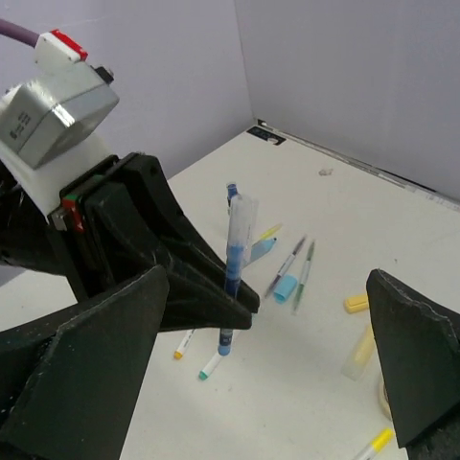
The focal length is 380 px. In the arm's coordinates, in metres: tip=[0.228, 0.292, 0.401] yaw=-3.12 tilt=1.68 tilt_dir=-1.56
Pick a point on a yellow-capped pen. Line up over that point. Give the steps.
Yellow-capped pen: pixel (382, 440)
Where the gripper would land: below the picture
Offset right in the picture ≈ 0.088 m
Offset up in the picture ≈ 0.050 m
Picture right, in the arm's axes = (cos(yaw), sin(yaw)) = (cos(-3.12), sin(-3.12)) = (-1.000, -0.022)
Picture up, in the arm's axes = (-sin(yaw), cos(yaw)) = (0.022, -1.000)
Move = offset right × picture right + offset up × picture up = 0.088 × (-1.000, -0.022) + 0.050 × (0.022, -1.000) = (-0.087, -0.052) m
Target = tip + move = (0.228, 0.292) + (-0.087, -0.052) = (0.141, 0.240) m
Length of the move = √((-0.087)² + (-0.052)²) = 0.101 m
Lined up already (within 0.02 m)? 0.101 ≥ 0.02, so no
